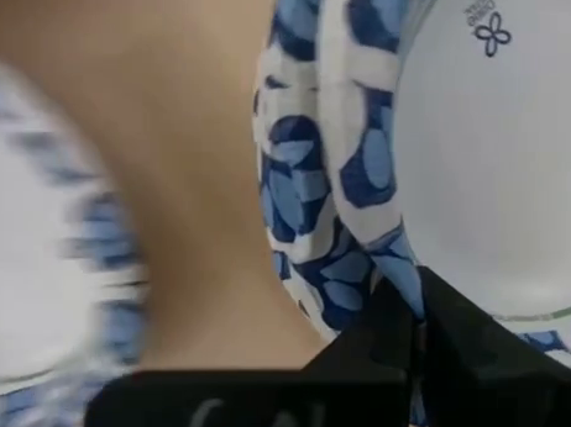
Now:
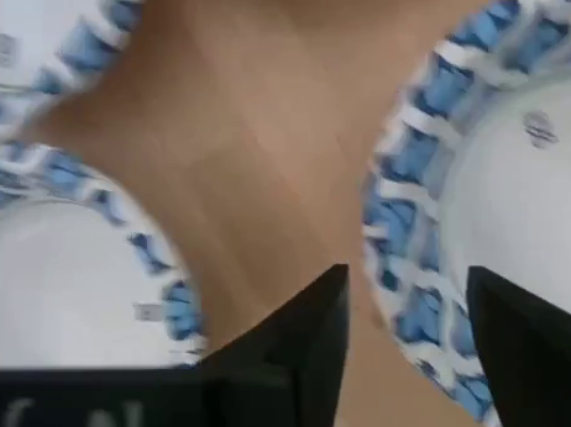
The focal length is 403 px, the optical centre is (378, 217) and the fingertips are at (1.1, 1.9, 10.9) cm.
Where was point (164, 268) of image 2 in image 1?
[79, 178]
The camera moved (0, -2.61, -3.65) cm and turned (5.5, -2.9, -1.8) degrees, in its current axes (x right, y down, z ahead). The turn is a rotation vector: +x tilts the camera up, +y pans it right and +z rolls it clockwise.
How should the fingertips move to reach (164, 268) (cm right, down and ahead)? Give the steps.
In image 1: (79, 178)
Lens distortion: small
With the camera's turn undone = (79, 178) rotated by (-5.5, 2.9, 1.8) degrees = (112, 209)
Shift in y = 209 − 268 = -59 px
Pixels from centre = 209 − 217 = -8 px
Depth = (focal length × move down − pixels from centre × move ahead) ÷ shift = (403 × (-2.61) − (-8) × (-3.65)) ÷ (-59) = (-1051.83 − 29.2) ÷ (-59) = -1081.03 ÷ (-59) = 18.3 cm
Right of the camera = (x − centre x) × depth ÷ focal length = (164 − 378) × 18.3 ÷ 403 = -9.7 cm
Down from the camera = (y − centre y) × depth ÷ focal length = (268 − 217) × 18.3 ÷ 403 = 2.3 cm
Offset = (right, down, depth) − fingertips = (-9.7, 2.3, 18.3) − (1.1, 1.9, 10.9) = (-10.8, 0.4, 7.4) cm
Between the fingers? no
